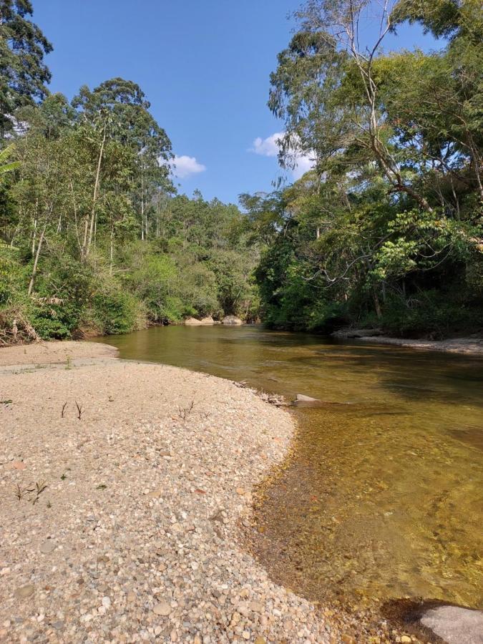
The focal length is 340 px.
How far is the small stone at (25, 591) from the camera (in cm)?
241.8
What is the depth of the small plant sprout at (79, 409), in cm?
564.5
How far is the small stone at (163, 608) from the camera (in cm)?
241.2
